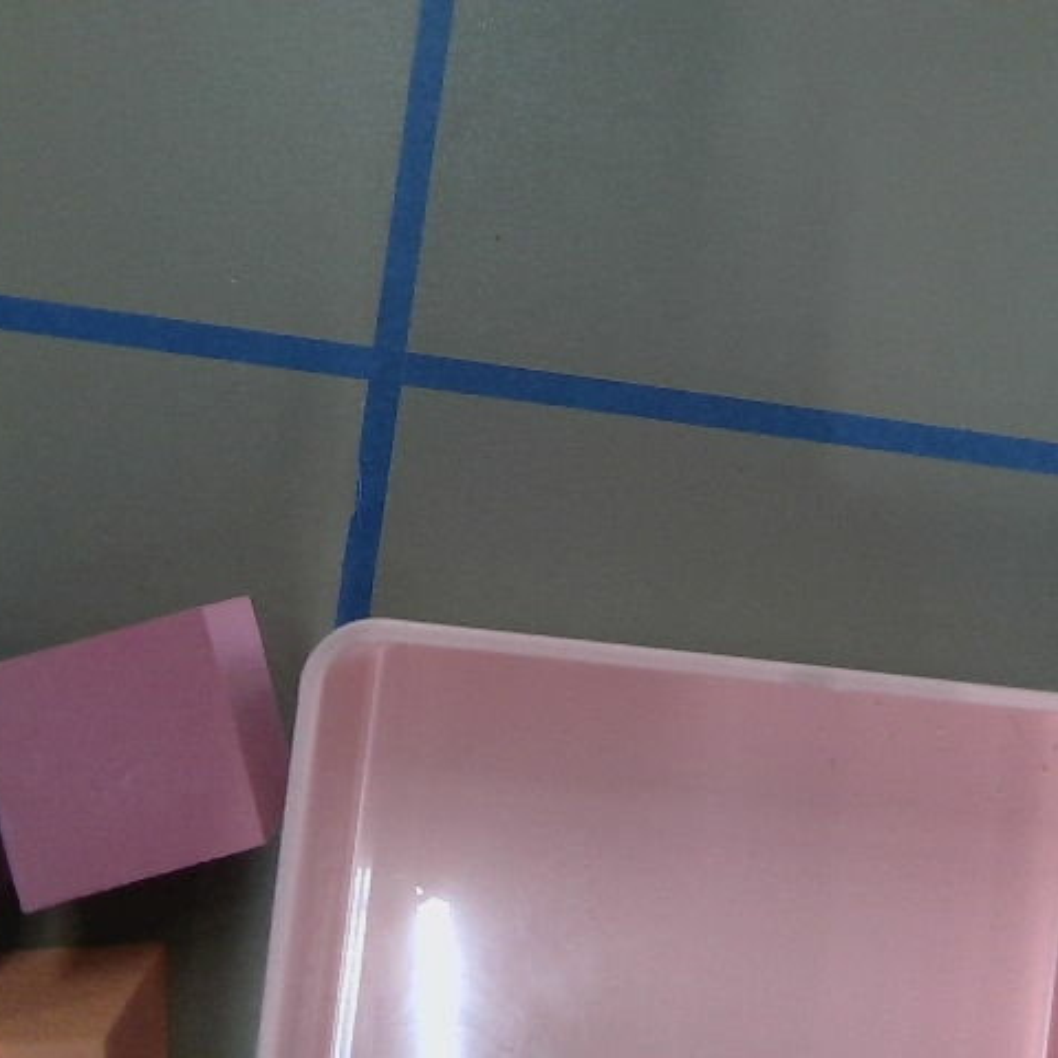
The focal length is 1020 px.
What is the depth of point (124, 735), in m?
0.246
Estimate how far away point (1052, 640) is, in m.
0.321
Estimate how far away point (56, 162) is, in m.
0.303
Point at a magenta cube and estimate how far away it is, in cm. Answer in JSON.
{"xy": [135, 754], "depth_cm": 24.6}
